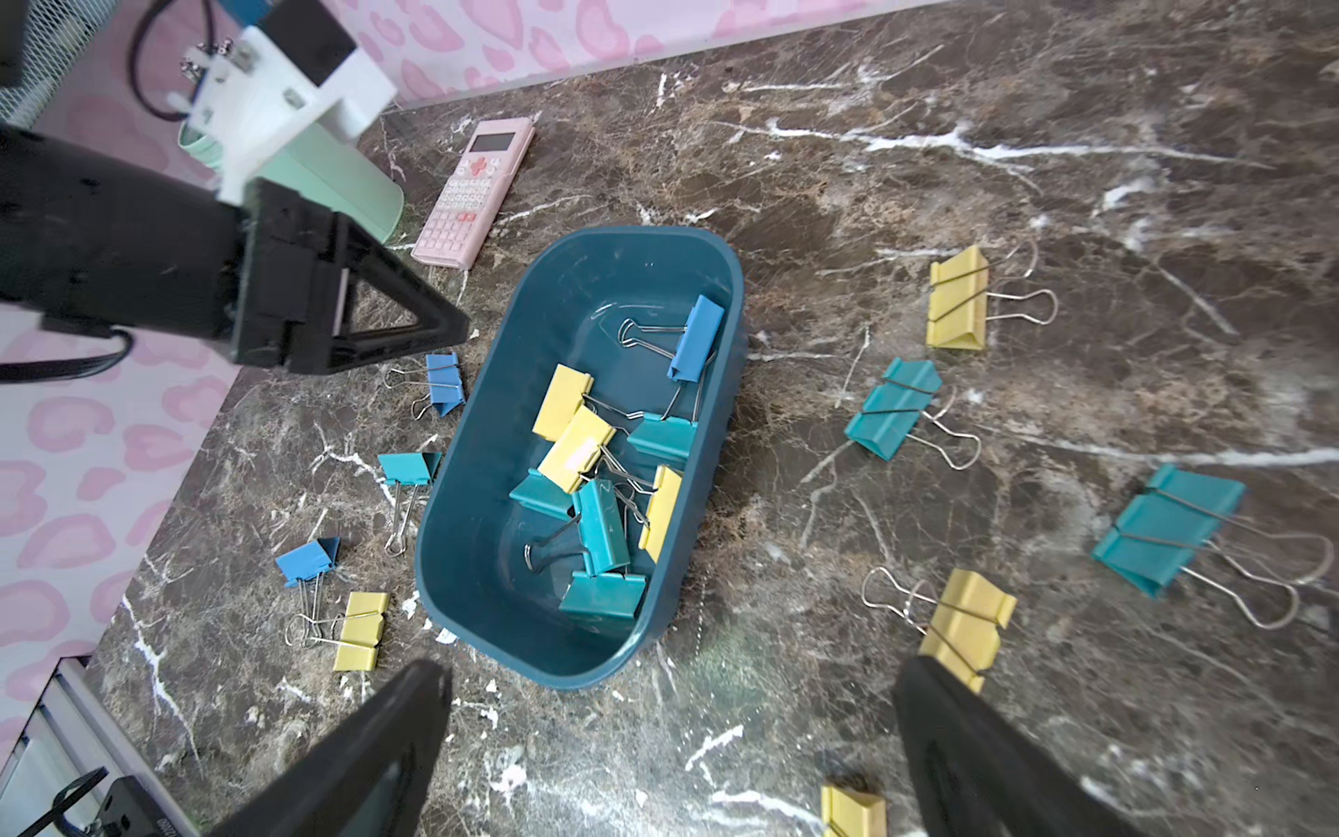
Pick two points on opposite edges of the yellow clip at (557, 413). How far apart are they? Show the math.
Physical size ≈ 5.0 cm
Edge pixels: (547, 439), (576, 371)
Size in pixels = sqrt((576 - 547)^2 + (439 - 371)^2) = 74 px
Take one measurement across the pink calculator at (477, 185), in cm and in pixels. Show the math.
Physical size ≈ 16.6 cm
Edge pixels: (438, 265), (511, 119)
Size in pixels = sqrt((511 - 438)^2 + (265 - 119)^2) = 163 px
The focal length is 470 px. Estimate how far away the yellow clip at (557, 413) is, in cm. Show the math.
Distance from the camera = focal length * physical size / size in pixels = 470 * 5.0 / 74 = 31.8 cm
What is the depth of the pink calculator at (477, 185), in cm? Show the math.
Distance from the camera = focal length * physical size / size in pixels = 470 * 16.6 / 163 = 47.9 cm
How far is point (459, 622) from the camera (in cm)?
25.8
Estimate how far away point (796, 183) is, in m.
0.34
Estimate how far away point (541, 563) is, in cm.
31.8
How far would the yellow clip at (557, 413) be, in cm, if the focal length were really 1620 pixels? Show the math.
Distance from the camera = focal length * physical size / size in pixels = 1620 * 5.0 / 74 = 109.5 cm
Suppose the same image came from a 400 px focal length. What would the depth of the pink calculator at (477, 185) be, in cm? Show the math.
Distance from the camera = focal length * physical size / size in pixels = 400 * 16.6 / 163 = 40.7 cm
